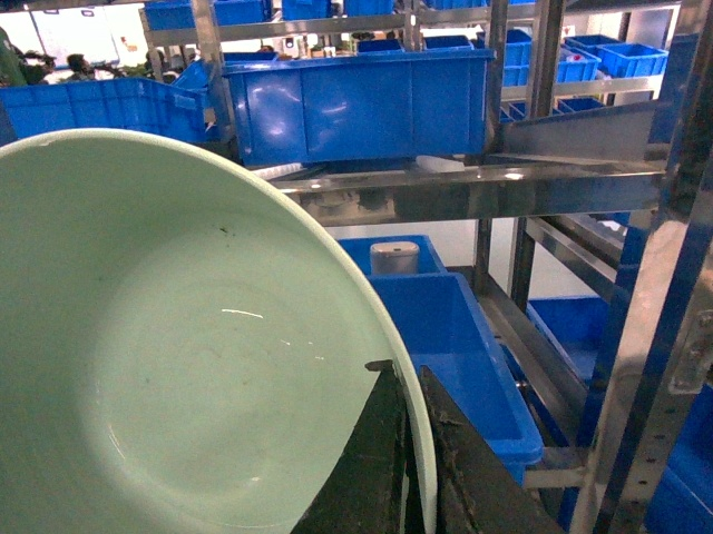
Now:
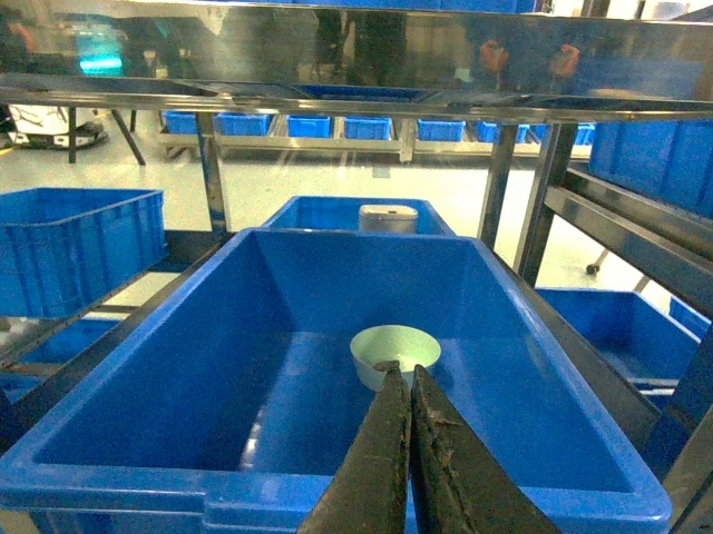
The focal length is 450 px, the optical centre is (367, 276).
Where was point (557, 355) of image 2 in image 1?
[500, 364]
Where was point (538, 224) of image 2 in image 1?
[524, 246]
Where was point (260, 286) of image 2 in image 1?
hidden
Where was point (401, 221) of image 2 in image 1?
[405, 257]
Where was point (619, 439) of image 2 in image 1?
[524, 413]
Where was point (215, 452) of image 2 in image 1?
hidden
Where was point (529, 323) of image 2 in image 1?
[487, 342]
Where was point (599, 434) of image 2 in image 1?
[513, 411]
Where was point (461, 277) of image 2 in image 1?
[451, 305]
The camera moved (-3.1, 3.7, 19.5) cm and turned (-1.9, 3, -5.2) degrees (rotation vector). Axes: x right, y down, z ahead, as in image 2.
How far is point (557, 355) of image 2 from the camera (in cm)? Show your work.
In image 1: (500, 364)
Lens distortion: small
Corrected for the turn = (500, 364) rotated by (1.9, -3, 5.2) degrees = (466, 358)
Parallax in x = 466 - 557 = -91 px
Pixels from centre = 466 - 367 = 99 px
Depth = (focal length * move right - pixels from centre * move ahead) / parallax = (450 * (-3.1) - 99 * 19.5) / (-91) = (-1395 - 1930.5) / (-91) = -3325.5 / (-91) = 36.5 cm
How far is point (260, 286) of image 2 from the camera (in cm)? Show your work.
In image 1: hidden, so can't triangulate
Depth ≈ 67.7 cm
